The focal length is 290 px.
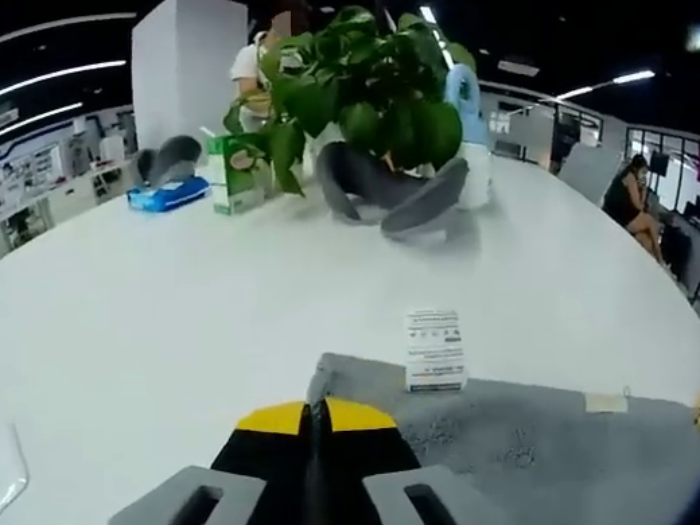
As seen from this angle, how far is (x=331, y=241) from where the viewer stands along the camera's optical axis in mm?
278

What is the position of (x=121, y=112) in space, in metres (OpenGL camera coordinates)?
(-4.538, 3.150, -3.796)

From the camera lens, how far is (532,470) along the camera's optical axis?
80 mm

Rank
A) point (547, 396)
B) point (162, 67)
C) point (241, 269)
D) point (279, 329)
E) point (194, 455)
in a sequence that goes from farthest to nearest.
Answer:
1. point (162, 67)
2. point (241, 269)
3. point (279, 329)
4. point (547, 396)
5. point (194, 455)

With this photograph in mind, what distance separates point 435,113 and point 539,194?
0.432 metres

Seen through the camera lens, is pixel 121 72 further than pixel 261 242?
Yes

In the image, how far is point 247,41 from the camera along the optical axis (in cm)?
248.5

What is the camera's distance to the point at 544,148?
4.888 m

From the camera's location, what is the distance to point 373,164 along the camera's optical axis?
0.332 meters

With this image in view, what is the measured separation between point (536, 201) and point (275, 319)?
551 mm

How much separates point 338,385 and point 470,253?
0.196 meters

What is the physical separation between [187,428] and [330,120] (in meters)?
0.314

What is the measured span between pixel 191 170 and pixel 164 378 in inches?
16.10

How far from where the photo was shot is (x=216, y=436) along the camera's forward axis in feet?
0.325

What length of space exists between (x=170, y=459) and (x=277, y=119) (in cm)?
34.1

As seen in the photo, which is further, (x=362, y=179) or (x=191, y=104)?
(x=191, y=104)

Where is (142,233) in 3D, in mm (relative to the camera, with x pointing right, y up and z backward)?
(-279, 42, -311)

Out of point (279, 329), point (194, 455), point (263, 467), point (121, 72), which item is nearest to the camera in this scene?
point (263, 467)

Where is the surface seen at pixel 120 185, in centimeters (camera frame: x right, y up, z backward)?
(-268.3, 95.4, -247.8)

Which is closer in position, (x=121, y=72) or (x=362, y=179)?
(x=362, y=179)

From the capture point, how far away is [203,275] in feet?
0.723

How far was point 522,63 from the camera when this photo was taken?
4.097m

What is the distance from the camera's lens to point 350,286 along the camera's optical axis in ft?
0.693
